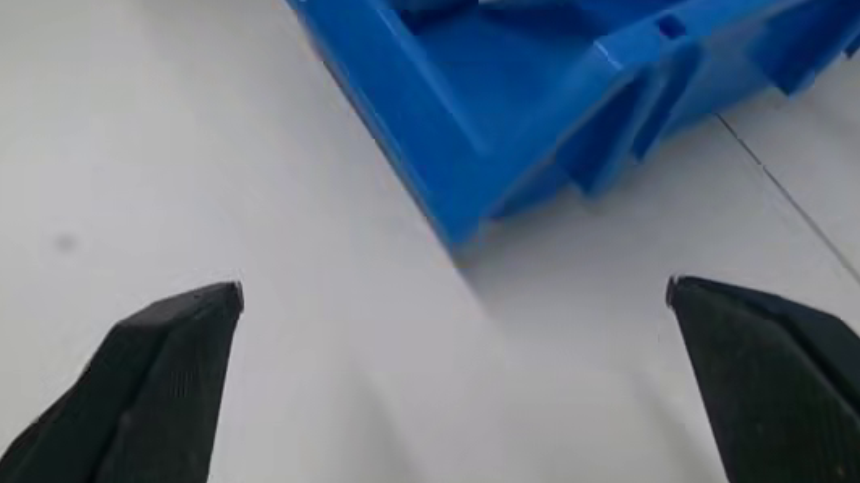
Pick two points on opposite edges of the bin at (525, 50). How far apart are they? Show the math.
True size: about 20.1 cm
Edge pixels: (320, 50), (855, 50)
Apparent size = 855 - 320 = 535 px
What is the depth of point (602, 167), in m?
0.20
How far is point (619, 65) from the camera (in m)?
0.15
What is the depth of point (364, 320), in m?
0.21
